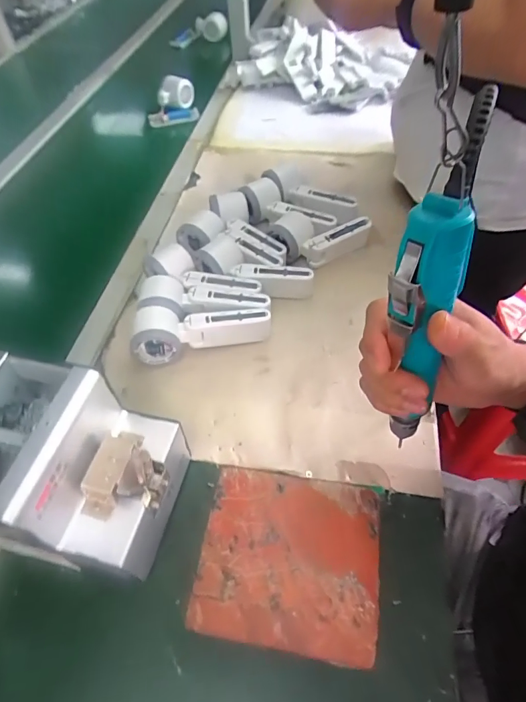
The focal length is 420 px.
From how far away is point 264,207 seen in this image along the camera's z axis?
2.142 feet

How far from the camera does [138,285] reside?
1.920ft

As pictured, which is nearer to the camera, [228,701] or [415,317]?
[415,317]

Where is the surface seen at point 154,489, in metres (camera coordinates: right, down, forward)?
(-0.091, 0.116, 0.352)

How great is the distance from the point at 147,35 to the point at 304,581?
1.524 meters

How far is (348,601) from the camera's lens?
1.070ft

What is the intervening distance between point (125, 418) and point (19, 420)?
0.095 meters

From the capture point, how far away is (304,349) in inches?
20.48

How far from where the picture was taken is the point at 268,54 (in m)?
0.949

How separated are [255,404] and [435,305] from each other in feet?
0.875

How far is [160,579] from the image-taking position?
370 millimetres

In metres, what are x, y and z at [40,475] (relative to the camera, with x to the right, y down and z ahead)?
(-0.153, 0.086, 0.291)

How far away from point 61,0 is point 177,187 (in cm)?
129.6

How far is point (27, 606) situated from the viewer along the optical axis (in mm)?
348

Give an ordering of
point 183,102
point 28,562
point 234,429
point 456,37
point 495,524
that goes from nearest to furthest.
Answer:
point 456,37 → point 28,562 → point 234,429 → point 495,524 → point 183,102

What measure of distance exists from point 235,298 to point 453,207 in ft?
1.088

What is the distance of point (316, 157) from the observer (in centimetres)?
77.6

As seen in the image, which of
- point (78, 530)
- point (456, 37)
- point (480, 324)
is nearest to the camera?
point (456, 37)

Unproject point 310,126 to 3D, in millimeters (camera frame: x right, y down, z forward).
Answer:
(97, -464, 874)

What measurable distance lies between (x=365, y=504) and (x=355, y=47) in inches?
43.26

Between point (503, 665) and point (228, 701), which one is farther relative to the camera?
point (503, 665)

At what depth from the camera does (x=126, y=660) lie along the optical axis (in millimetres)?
336
